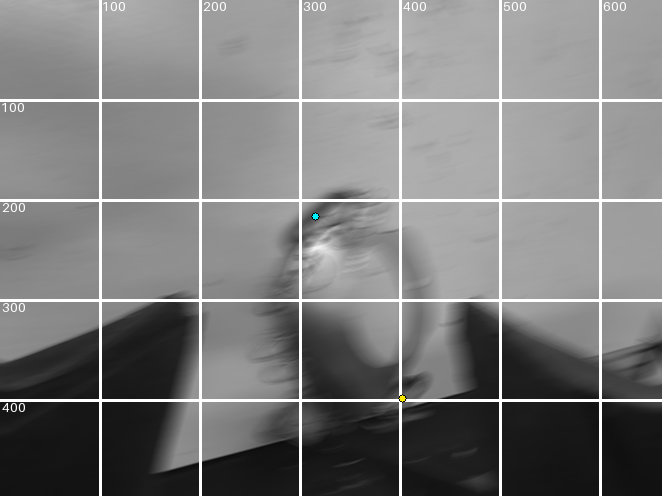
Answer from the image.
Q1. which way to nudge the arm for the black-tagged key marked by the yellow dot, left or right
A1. Right, as far as I can tell.

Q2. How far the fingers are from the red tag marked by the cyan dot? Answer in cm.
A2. Distance is 11.4 centimetres.

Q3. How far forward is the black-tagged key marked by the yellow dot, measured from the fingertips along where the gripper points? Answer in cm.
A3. About 6.3 centimetres along the axis.

